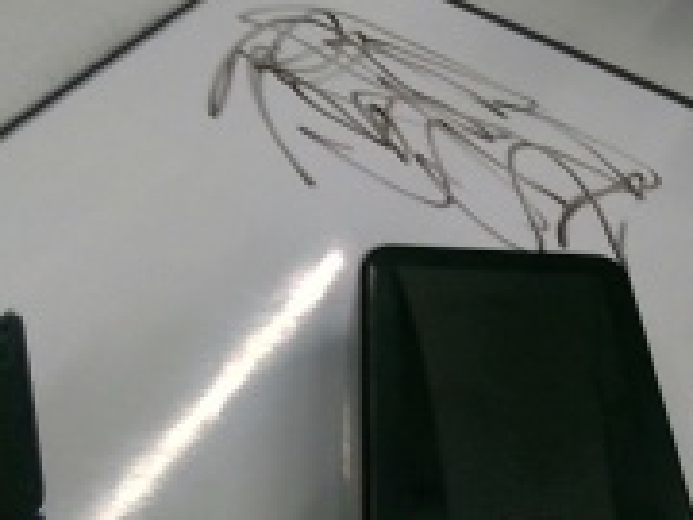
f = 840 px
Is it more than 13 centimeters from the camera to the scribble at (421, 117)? yes
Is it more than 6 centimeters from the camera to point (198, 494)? yes
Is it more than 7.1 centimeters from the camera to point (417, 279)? yes
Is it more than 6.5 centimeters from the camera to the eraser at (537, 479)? yes
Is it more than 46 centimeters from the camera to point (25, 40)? no
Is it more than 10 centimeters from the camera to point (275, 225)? yes
